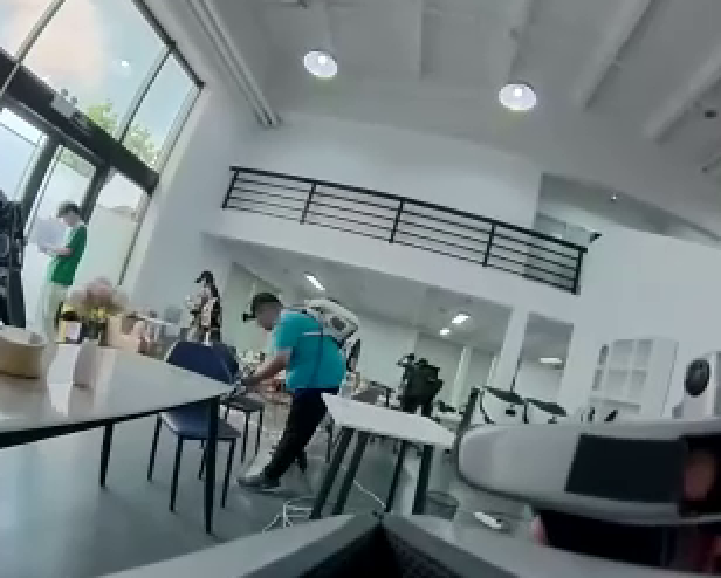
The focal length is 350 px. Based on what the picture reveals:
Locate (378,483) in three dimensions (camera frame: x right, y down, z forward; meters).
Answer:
(0.167, 1.934, 3.192)

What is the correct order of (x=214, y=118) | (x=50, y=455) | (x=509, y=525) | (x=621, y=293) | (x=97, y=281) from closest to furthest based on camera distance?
(x=97, y=281), (x=50, y=455), (x=509, y=525), (x=621, y=293), (x=214, y=118)

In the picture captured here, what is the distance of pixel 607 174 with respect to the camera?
5.65 meters

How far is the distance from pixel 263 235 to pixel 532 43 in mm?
5535

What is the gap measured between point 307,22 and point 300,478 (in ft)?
22.00

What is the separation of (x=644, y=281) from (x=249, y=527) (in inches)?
181.37

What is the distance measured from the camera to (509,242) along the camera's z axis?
18.447 ft

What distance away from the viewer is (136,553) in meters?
1.11

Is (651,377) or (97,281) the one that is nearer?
(97,281)

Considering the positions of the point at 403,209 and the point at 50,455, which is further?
the point at 403,209

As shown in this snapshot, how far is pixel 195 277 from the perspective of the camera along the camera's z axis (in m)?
6.13

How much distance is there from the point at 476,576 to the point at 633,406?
12.486 feet

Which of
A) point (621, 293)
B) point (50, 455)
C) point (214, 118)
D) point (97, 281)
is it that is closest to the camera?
point (97, 281)

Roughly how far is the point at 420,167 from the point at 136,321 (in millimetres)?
5040

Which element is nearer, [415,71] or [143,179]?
[143,179]

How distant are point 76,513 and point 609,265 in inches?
235.42

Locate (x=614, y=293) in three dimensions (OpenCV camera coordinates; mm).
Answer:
(3338, -17, 4067)

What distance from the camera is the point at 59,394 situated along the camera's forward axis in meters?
0.71

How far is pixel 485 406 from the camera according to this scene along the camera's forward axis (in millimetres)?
4193

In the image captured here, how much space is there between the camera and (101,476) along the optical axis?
1.51 metres

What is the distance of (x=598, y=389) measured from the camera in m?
3.38

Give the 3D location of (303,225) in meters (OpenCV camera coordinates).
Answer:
(-0.958, -1.069, 5.926)

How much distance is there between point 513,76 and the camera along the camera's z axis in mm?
5727
